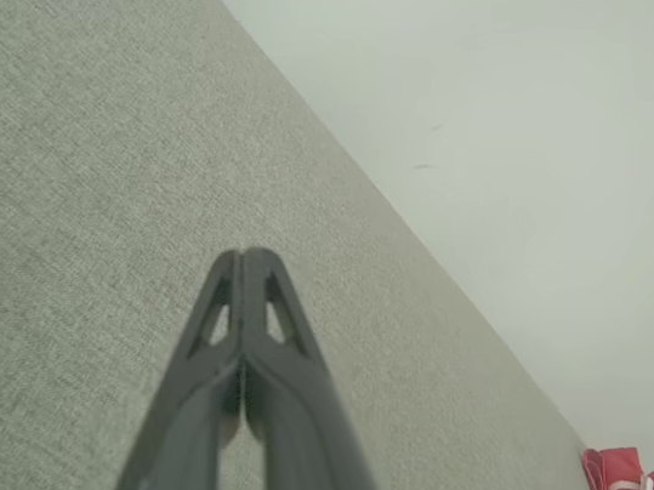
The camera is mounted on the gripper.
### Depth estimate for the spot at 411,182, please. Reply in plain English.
From the viewpoint of this photo, the spot at 411,182 is 689mm away.

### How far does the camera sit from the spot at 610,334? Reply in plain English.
As far as I can tell, the spot at 610,334 is 802mm from the camera.

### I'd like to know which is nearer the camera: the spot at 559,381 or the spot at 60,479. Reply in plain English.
Of the spot at 60,479 and the spot at 559,381, the one nearer the lens is the spot at 60,479.

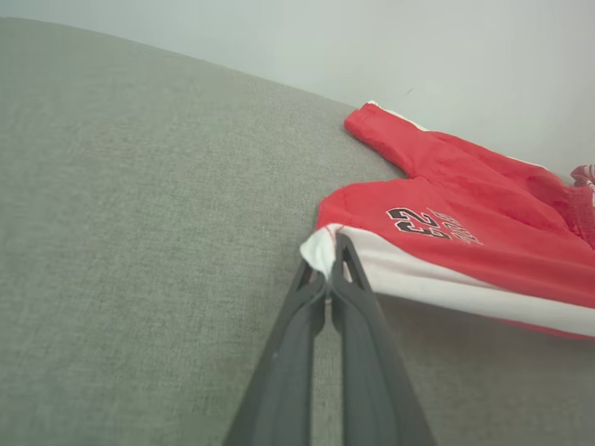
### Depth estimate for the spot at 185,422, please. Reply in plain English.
From the viewpoint of this photo, the spot at 185,422 is 125mm away.

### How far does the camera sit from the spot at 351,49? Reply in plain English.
As far as I can tell, the spot at 351,49 is 527mm from the camera.

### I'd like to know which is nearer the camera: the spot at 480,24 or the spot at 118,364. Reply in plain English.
Of the spot at 118,364 and the spot at 480,24, the one nearer the lens is the spot at 118,364.

